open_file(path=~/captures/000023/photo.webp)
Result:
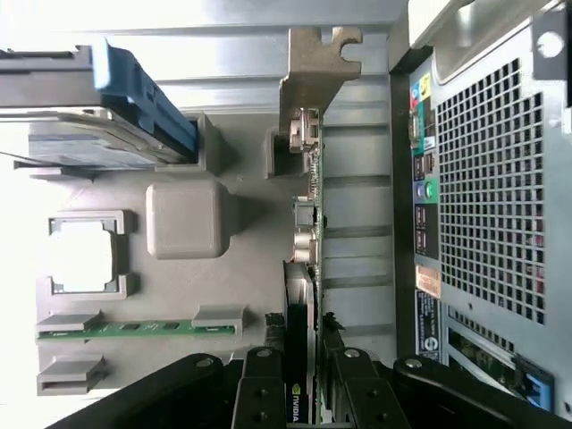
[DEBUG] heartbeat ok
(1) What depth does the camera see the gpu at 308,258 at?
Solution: The gpu at 308,258 is at a depth of 0.148 metres.
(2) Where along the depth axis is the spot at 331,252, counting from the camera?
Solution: The depth of the spot at 331,252 is 0.279 metres.
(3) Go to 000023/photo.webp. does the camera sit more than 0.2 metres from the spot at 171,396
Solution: no
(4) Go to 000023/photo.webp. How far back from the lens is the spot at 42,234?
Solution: The depth of the spot at 42,234 is 0.259 metres.
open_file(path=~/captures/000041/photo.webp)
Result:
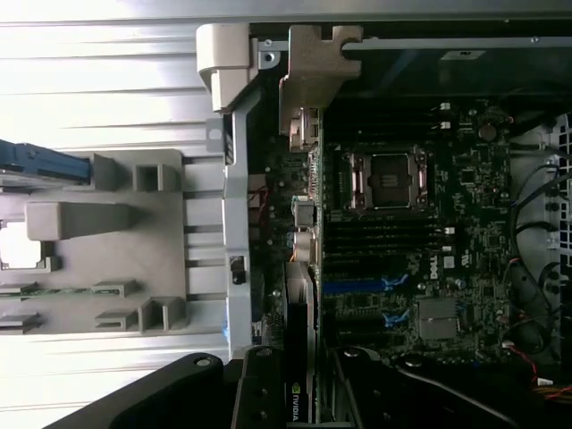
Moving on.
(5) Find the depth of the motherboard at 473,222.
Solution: Measured from the camera, the motherboard at 473,222 is 0.400 metres away.
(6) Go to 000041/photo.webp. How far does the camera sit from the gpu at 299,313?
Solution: In camera coordinates, the gpu at 299,313 has a depth of 0.134 metres.
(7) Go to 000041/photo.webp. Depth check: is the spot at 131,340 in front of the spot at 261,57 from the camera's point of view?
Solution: no
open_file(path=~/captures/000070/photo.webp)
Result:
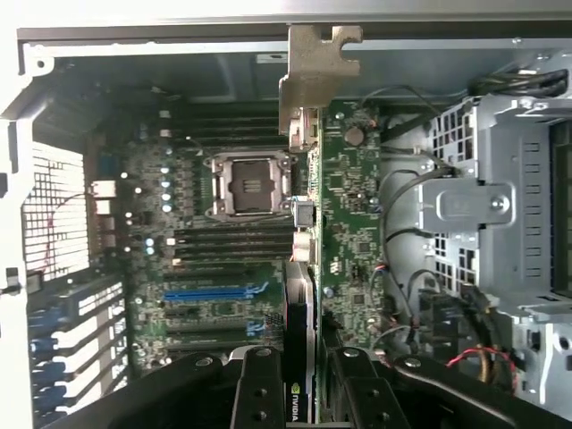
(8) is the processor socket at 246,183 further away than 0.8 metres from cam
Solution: no
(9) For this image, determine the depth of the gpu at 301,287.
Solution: The gpu at 301,287 sits 0.140 metres from the camera.
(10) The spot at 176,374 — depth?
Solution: The distance from the camera to the spot at 176,374 comes out to 0.091 metres.
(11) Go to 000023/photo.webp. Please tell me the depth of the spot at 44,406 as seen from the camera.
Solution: The distance from the camera to the spot at 44,406 comes out to 0.276 metres.
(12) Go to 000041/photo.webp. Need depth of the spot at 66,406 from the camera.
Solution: The spot at 66,406 sits 0.409 metres from the camera.
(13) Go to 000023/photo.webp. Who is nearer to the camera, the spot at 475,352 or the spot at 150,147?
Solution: Of the two, the spot at 475,352 and the spot at 150,147, the one nearest the camera is the spot at 150,147.
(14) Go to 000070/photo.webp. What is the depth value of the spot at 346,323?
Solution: Looking through the camera, the spot at 346,323 is about 0.396 metres away.
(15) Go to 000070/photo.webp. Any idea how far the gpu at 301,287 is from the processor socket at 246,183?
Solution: Straight-line distance, the gpu at 301,287 to the processor socket at 246,183: 0.258 metres.
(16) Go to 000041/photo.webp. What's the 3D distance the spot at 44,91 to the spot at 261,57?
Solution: From the spot at 44,91 to the spot at 261,57 it is 0.309 metres.
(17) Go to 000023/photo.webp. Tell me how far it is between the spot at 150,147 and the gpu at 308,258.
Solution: The estimated distance from the gpu at 308,258 to the spot at 150,147 is 0.102 metres.
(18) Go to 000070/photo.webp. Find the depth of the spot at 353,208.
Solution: The depth of the spot at 353,208 is 0.392 metres.
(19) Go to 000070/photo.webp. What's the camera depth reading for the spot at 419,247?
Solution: Judging by eye, the spot at 419,247 is 0.408 metres from the camera.
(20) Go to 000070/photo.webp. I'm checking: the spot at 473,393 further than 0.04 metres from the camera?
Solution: yes
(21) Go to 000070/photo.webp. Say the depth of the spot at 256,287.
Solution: The picture puts the spot at 256,287 at a depth of 0.384 metres.
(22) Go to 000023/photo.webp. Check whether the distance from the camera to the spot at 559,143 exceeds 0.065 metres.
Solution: yes
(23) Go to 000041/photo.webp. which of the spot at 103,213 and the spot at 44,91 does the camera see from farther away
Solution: Between the spot at 103,213 and the spot at 44,91, the greater distance from the camera belongs to the spot at 44,91.
